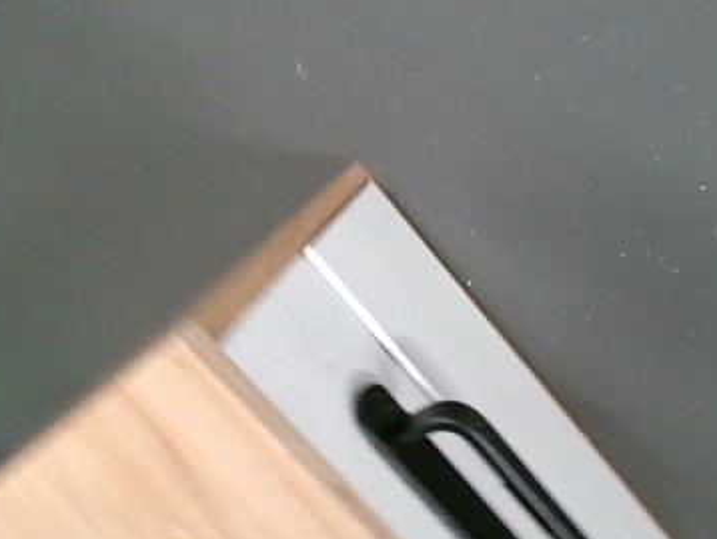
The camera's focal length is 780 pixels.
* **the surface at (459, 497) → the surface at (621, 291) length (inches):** 7.1
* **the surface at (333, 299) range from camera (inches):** 12.8
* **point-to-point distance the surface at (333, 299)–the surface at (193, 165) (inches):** 7.0
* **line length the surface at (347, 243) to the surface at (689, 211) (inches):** 7.2
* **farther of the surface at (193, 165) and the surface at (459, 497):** surface at (193, 165)
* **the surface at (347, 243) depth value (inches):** 14.2
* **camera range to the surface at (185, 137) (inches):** 18.1
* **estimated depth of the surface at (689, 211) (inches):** 15.5
